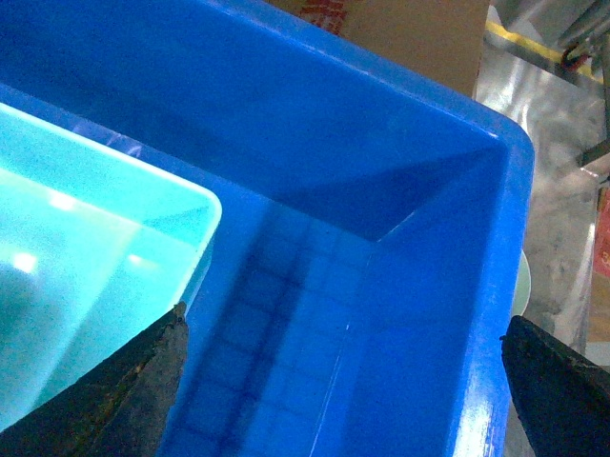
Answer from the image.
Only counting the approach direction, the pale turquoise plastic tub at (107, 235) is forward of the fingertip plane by 16.1 centimeters.
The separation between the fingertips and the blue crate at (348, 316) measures 20.9 centimeters.
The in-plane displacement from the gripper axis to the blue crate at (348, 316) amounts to 1.8 centimeters right and 13.8 centimeters down.
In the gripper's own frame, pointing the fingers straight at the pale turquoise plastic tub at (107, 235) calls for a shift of 16.0 centimeters left and 6.8 centimeters down.
